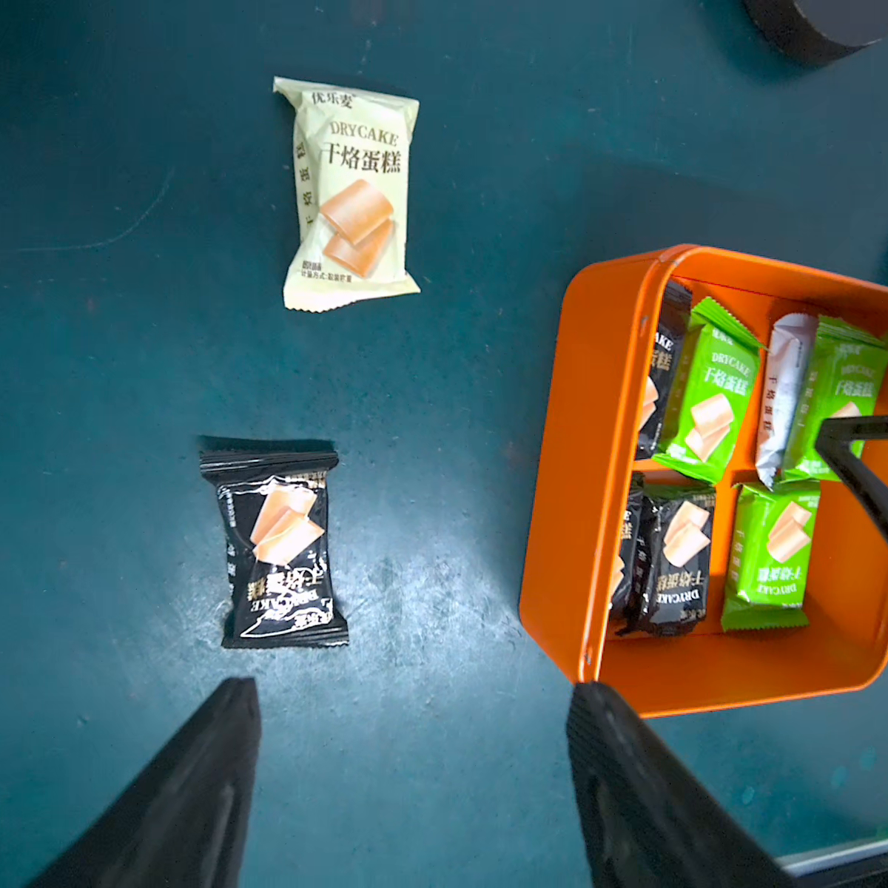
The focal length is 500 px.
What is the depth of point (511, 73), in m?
0.21
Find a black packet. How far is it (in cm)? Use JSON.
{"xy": [673, 322], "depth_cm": 23.5}
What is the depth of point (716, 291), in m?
0.25
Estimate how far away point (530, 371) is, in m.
0.23
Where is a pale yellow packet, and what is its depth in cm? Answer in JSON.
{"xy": [352, 134], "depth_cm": 17.9}
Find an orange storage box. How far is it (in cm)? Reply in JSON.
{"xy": [707, 670], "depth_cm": 24.8}
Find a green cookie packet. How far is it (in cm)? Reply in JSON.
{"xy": [767, 578], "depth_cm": 27.4}
